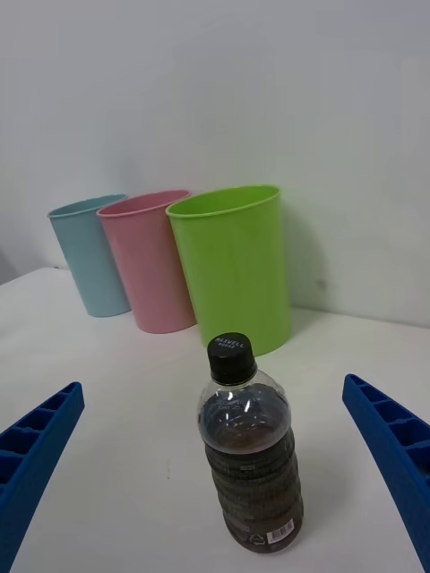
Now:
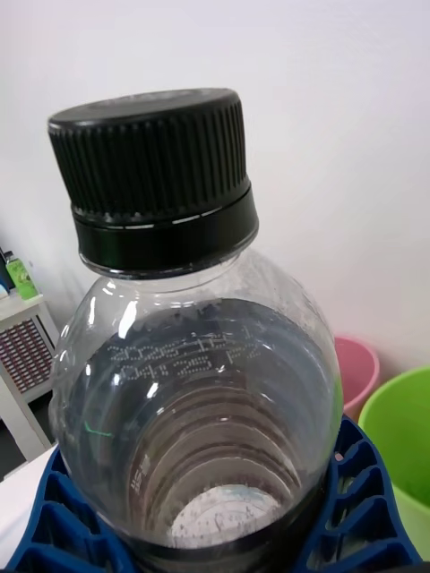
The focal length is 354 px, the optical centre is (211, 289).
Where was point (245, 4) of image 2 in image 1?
out of view
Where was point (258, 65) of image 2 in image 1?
out of view
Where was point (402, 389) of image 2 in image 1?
[197, 200]
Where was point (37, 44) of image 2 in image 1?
out of view
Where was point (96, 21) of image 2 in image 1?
out of view
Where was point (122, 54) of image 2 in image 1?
out of view
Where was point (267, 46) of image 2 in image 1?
out of view
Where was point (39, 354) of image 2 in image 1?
out of view
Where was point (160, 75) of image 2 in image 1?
out of view
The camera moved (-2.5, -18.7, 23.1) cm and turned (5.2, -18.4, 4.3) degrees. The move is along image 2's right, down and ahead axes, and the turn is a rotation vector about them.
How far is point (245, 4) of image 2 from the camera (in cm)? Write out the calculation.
In image 1: out of view, so can't triangulate
Estimated depth ≈ 34.3 cm
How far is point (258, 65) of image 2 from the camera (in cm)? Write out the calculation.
In image 1: out of view, so can't triangulate
Estimated depth ≈ 36.4 cm
